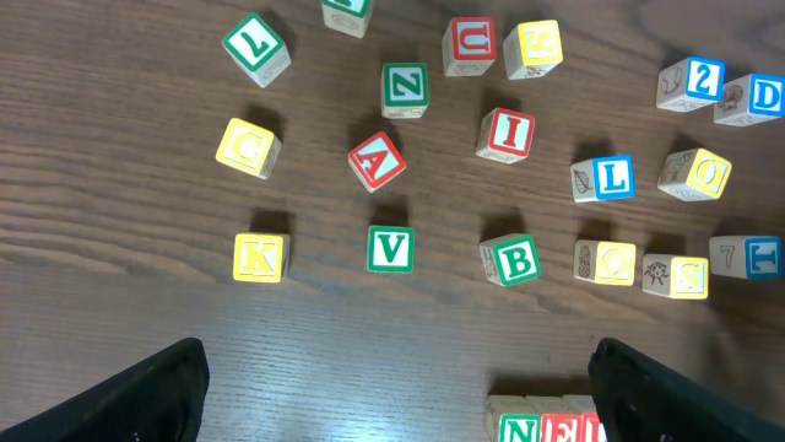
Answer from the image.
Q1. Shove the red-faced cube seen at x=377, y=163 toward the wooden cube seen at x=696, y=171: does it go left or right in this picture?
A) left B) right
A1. B

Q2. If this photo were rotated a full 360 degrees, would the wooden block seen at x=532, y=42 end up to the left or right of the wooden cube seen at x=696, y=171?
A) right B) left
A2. B

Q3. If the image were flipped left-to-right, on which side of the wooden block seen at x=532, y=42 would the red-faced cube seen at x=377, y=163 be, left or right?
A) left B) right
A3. B

